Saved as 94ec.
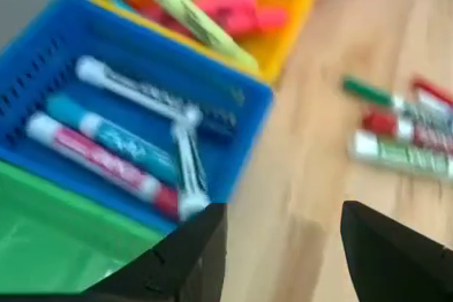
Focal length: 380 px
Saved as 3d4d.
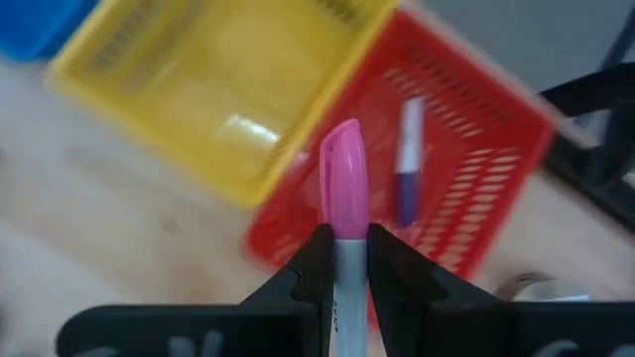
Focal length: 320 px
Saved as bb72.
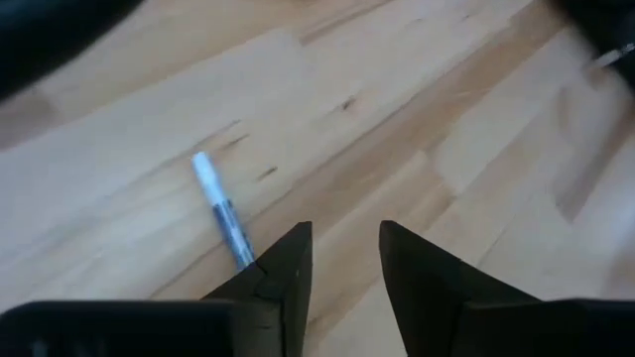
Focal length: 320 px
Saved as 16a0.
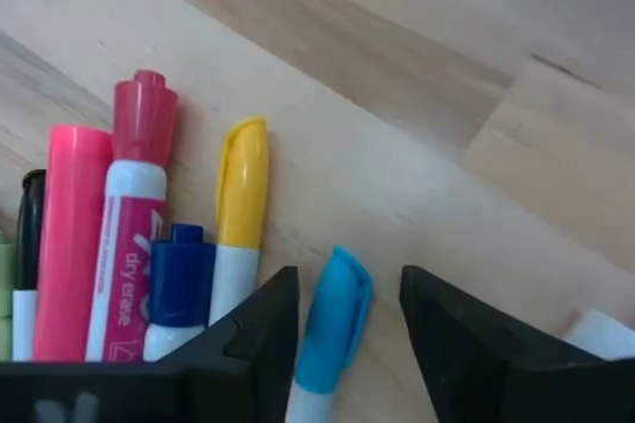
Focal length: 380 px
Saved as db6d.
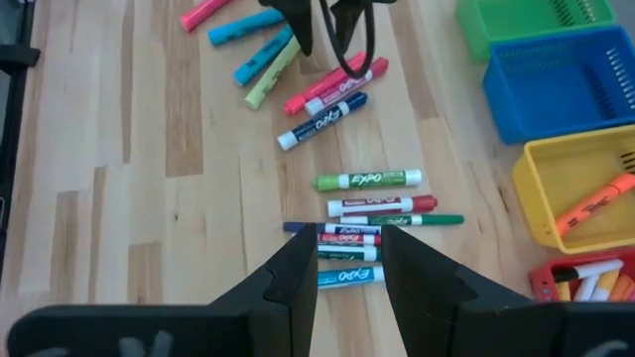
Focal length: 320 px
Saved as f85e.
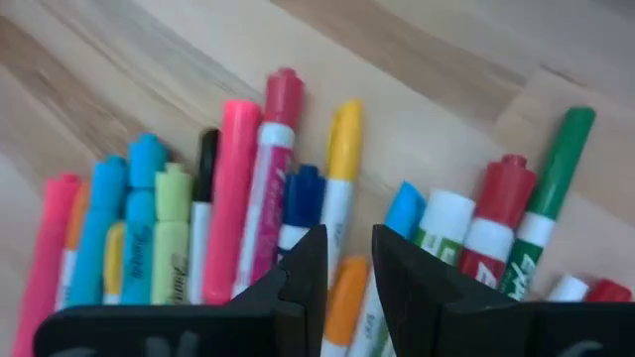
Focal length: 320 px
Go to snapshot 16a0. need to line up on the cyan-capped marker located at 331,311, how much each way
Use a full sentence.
Centering the claw on the cyan-capped marker located at 331,311 means moving it 6mm left and 6mm down.
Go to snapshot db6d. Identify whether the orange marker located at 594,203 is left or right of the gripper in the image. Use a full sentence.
The orange marker located at 594,203 is positioned to the gripper's right.
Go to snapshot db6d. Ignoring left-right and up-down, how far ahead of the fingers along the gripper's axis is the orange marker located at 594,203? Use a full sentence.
Measured along the approach axis, the fingertips are short of the orange marker located at 594,203 by 218mm.
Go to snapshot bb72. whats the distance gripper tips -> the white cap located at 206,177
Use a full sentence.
Measured at the fingertips, my distance to the white cap located at 206,177 is 106mm.
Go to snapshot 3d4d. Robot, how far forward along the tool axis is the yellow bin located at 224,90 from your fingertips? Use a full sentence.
The fingertips would draw level with the yellow bin located at 224,90 after a forward move of 120mm.
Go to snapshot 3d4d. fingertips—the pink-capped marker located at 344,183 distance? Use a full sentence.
Measured at the fingertips, my distance to the pink-capped marker located at 344,183 is 18mm.
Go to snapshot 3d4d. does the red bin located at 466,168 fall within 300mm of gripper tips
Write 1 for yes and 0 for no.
1
